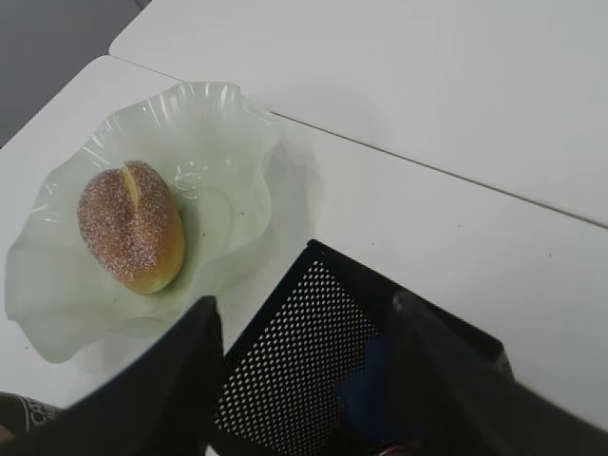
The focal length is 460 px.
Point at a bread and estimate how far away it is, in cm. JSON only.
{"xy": [131, 225], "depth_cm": 30.5}
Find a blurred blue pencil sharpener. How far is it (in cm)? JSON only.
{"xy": [375, 381], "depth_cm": 20.8}
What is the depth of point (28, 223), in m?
0.362
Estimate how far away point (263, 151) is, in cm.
31.8
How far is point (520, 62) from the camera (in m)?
0.315
